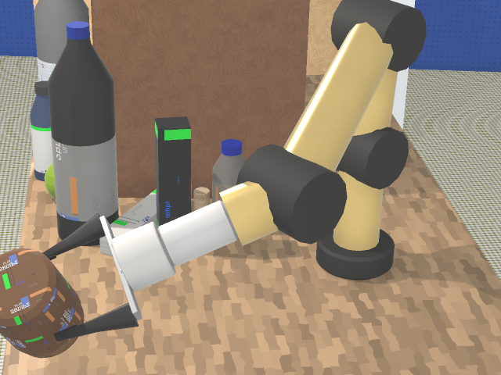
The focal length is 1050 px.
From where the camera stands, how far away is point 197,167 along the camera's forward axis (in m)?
1.59

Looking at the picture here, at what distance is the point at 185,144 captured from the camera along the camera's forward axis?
1401mm

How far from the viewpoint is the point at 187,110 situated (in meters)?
1.55

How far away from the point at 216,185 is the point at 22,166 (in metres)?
2.48

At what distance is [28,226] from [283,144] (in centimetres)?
39.6

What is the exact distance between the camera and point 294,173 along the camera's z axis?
3.538 feet

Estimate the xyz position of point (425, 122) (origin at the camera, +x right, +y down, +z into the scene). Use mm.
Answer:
(719, -269, 4300)

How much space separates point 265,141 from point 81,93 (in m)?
0.32

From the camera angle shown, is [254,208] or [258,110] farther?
[258,110]

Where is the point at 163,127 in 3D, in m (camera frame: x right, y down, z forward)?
(-0.115, -0.079, 1.385)

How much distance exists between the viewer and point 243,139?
1.57 meters

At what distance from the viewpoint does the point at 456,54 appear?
4830mm

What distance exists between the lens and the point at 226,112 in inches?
61.11

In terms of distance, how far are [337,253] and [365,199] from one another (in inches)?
3.35

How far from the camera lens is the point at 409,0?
3741mm

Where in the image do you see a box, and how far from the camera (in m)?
(172, 168), 1.413 m

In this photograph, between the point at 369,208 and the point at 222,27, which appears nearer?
the point at 369,208

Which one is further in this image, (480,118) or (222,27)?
(480,118)
